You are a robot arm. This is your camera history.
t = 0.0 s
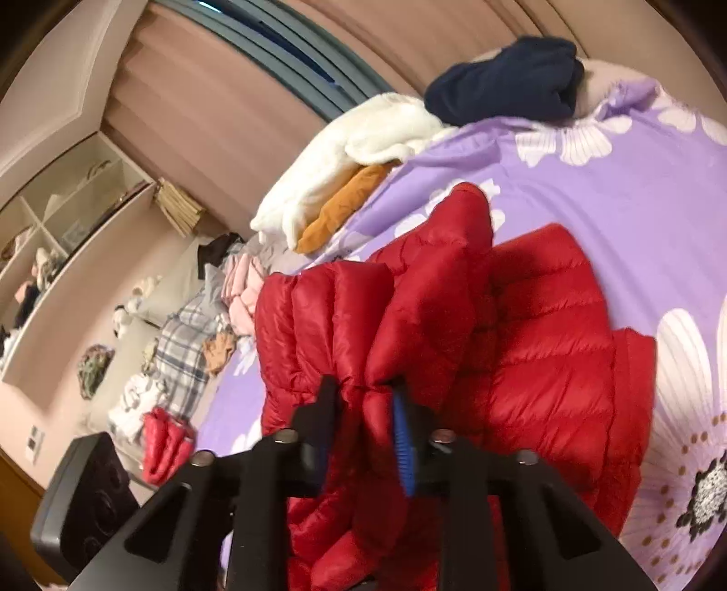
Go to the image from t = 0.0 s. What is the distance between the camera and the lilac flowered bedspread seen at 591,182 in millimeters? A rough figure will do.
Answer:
About 218 millimeters.
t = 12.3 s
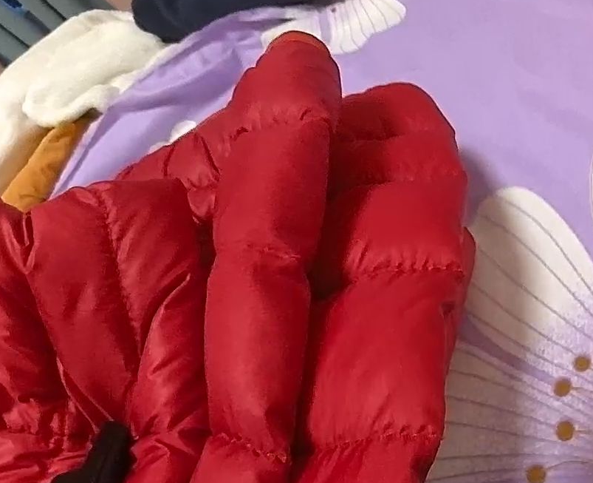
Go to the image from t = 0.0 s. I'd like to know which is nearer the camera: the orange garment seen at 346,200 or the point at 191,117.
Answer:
The orange garment seen at 346,200.
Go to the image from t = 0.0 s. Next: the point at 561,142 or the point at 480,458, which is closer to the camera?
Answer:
The point at 480,458.
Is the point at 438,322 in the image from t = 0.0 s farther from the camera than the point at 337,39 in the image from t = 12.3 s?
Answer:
No.
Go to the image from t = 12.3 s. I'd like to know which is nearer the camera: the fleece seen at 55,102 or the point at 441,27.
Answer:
The point at 441,27.
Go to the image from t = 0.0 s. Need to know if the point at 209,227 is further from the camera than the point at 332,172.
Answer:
Yes.
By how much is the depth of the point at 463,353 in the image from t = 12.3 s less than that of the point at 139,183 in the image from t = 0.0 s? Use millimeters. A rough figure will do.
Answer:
1052 millimeters.
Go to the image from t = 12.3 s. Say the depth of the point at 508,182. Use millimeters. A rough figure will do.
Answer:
About 184 millimeters.
